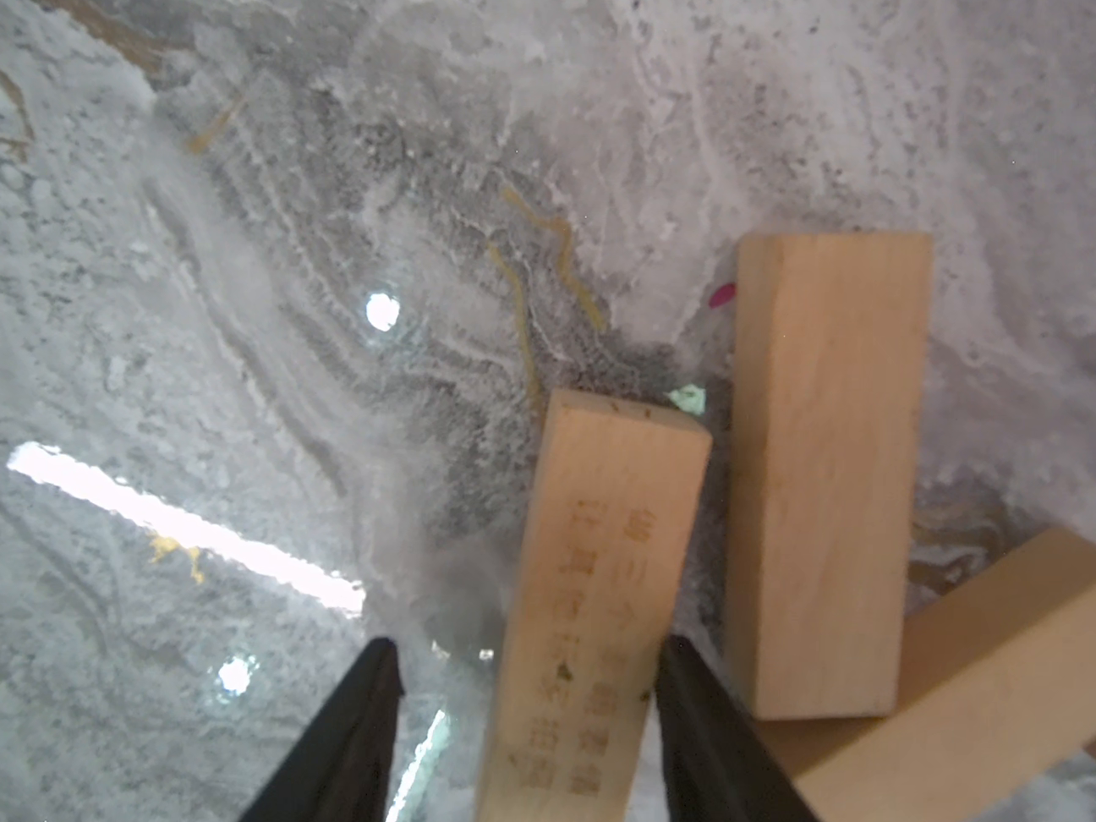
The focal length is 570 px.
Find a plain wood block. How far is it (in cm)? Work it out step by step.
Pixel: (824, 466)
Endpoints: (814, 718), (836, 233)
Size in the image = √((836 - 814)² + (718 - 233)²) = 485 px
Real size ≈ 7.4 cm
Distance from the camera = focal length · real size / size in the image = 570 · 7.4 / 485 = 8.7 cm
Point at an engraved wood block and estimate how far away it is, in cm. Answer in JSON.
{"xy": [588, 623], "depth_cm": 9.0}
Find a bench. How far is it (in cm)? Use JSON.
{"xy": [147, 203], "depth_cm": 9.5}
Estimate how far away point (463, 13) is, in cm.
9.3
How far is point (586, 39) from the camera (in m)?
0.094
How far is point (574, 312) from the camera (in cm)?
10.0
